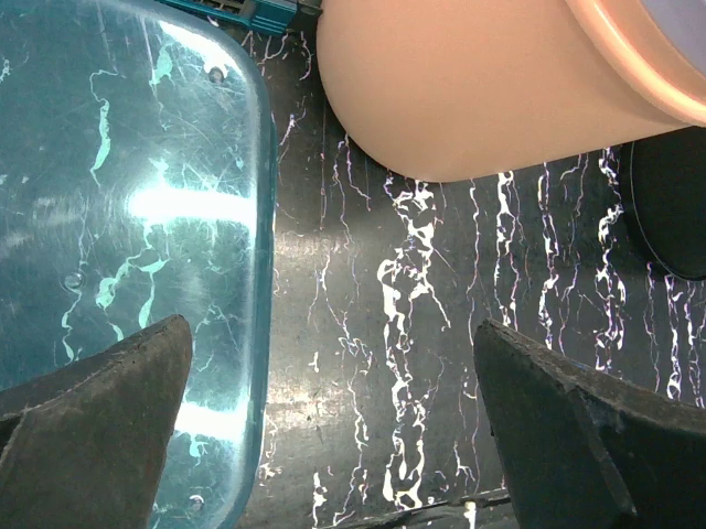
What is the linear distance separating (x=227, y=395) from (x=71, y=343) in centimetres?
11.9

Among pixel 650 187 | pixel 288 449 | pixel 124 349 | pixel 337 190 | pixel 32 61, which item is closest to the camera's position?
pixel 124 349

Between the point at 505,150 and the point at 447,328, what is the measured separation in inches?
7.36

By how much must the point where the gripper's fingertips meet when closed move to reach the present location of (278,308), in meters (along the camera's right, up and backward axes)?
(-0.050, -0.014, -0.215)

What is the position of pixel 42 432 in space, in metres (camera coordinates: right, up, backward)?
(-0.049, -0.027, -0.073)

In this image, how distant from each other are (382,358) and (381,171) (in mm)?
160

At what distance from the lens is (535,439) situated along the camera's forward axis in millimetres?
104

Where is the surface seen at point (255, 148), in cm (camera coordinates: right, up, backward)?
(-5.7, 6.8, -27.6)

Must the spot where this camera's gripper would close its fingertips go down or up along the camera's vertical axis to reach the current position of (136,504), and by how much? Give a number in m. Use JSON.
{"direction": "down", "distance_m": 0.036}

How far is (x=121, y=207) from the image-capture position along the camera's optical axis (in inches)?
12.48

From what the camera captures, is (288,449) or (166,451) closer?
(166,451)

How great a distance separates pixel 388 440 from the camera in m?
0.403

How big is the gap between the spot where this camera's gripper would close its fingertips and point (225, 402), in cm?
14.4

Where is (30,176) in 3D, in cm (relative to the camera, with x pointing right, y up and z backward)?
(-20.4, 5.5, -29.3)

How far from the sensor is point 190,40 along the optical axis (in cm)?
26.3

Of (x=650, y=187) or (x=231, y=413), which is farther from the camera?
(x=650, y=187)

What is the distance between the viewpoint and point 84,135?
12.14 inches

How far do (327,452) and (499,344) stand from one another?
0.946 feet

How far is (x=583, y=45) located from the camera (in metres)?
0.201

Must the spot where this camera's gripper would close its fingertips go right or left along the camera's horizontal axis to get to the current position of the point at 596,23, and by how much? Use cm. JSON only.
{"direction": "right", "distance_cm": 10.2}

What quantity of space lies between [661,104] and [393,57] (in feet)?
0.480

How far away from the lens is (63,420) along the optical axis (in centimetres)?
7.9

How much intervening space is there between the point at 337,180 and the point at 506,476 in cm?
30.4

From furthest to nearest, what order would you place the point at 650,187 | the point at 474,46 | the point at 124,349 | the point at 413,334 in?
the point at 650,187 → the point at 413,334 → the point at 474,46 → the point at 124,349

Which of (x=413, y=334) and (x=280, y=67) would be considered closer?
(x=280, y=67)

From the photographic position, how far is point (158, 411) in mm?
120

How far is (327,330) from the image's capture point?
0.382 m
